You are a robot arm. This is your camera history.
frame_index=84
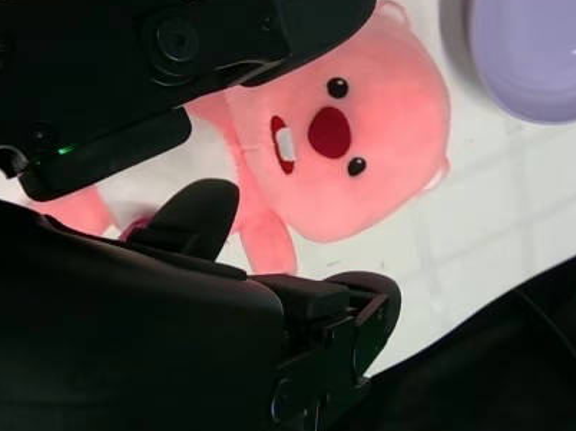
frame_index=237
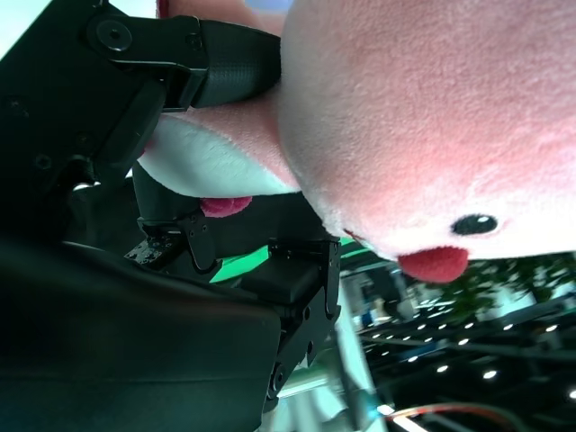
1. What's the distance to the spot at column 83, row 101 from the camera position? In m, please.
0.063 m
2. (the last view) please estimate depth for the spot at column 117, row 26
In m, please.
0.066 m
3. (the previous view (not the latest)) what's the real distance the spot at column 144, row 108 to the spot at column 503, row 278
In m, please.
0.509 m
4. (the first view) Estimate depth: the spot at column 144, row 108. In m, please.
0.080 m
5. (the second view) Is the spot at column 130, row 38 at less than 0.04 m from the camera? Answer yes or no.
no
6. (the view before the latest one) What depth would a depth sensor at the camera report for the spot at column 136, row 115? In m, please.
0.080 m
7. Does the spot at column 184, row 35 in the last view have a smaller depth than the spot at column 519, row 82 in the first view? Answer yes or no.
yes
